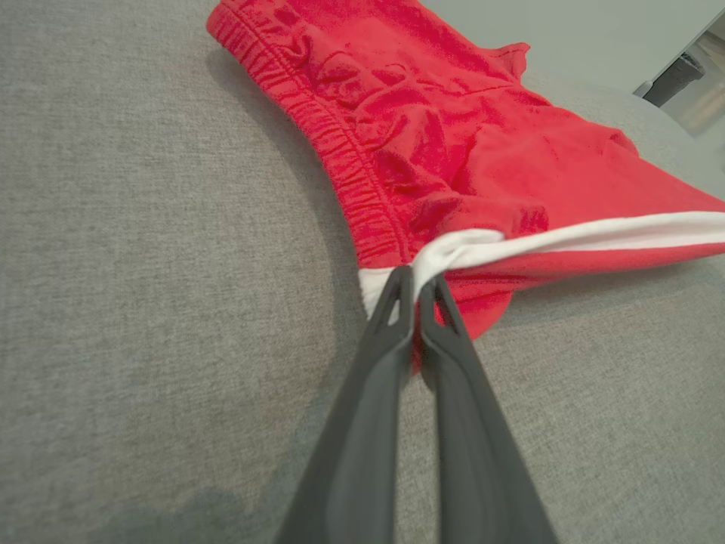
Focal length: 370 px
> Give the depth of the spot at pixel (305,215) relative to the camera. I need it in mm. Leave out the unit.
152
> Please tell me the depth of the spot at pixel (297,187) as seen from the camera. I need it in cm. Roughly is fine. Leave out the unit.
16
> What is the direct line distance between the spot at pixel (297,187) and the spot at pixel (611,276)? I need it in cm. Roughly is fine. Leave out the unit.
18
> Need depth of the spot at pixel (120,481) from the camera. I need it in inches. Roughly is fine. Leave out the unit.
4
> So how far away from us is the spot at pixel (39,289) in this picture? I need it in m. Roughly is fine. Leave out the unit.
0.11
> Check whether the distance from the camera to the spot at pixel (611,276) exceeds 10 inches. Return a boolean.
False
